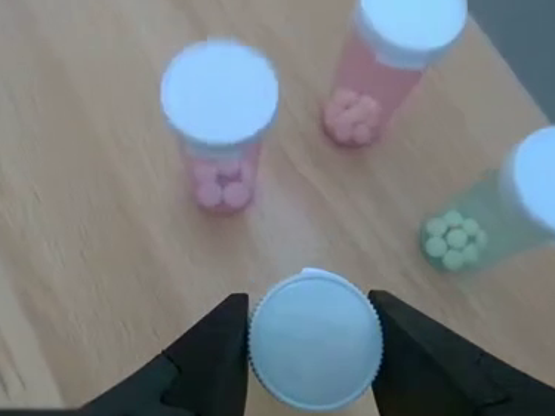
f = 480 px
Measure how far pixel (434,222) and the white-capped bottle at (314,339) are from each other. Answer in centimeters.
They're about 9.3 cm apart.

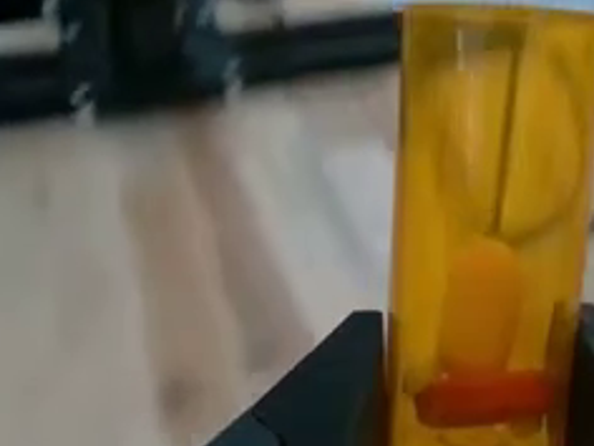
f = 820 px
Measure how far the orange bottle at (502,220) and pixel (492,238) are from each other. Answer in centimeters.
They're about 0.2 cm apart.

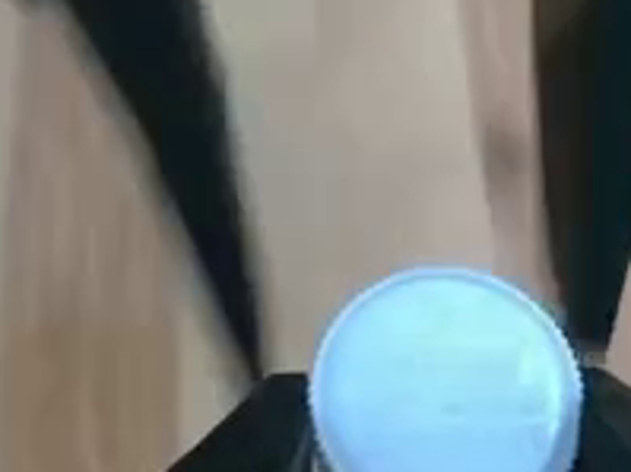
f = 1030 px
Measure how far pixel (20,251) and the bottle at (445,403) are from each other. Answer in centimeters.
They're about 20.5 cm apart.

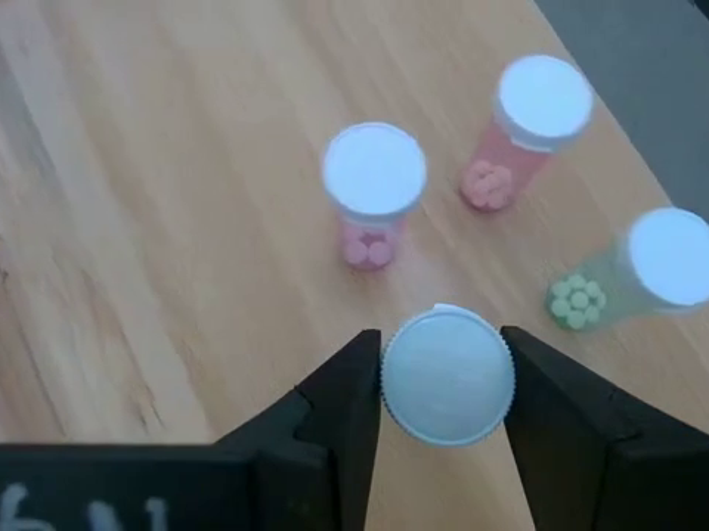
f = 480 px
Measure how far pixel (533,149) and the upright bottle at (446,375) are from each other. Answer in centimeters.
They're about 7.5 cm apart.

